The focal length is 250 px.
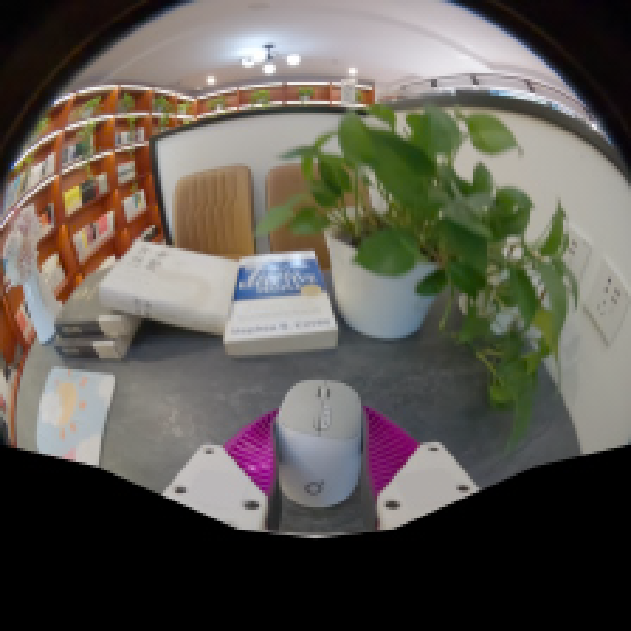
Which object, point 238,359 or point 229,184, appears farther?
point 229,184

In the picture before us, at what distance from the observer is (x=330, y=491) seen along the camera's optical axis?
0.381 feet

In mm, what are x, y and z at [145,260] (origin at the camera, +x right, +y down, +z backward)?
(-274, -87, -318)

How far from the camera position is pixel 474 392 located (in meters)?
0.249

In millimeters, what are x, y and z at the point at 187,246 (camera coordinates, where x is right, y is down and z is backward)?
(-631, -335, -1060)

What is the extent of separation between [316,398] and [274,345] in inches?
6.67

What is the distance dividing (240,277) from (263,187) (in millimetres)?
957

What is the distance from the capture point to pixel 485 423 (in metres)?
0.214

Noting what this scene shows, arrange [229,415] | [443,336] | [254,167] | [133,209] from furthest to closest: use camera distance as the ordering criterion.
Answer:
[133,209] → [254,167] → [443,336] → [229,415]

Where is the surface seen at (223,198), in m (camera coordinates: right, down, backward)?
(-0.426, -0.537, -0.993)

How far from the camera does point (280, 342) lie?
29.4cm

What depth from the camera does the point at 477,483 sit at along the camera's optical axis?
0.528ft

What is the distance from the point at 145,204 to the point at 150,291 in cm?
289.1

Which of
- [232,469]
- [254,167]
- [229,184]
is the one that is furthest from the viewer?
[254,167]

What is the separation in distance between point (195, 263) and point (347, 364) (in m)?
0.285

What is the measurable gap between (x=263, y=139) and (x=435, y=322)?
115.3 centimetres

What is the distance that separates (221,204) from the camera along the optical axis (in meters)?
1.003

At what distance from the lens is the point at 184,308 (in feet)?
0.947

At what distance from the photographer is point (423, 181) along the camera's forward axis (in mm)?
125

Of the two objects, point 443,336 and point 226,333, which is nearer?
point 226,333

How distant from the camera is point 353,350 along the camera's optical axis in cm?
30.9

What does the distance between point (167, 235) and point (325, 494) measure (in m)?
1.487

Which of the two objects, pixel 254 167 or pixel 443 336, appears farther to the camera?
pixel 254 167
